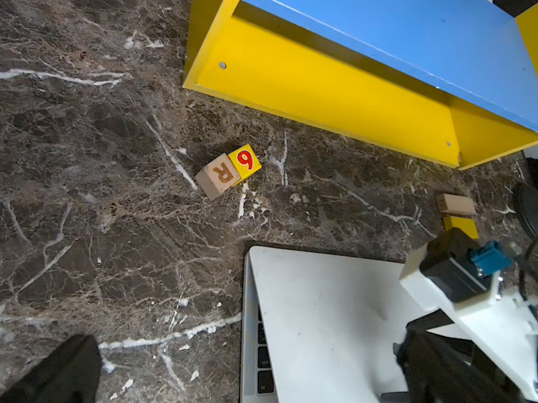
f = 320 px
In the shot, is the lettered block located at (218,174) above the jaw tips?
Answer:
yes
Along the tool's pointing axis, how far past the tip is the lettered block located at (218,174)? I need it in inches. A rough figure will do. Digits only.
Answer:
8
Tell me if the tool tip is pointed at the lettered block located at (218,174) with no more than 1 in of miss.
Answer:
no
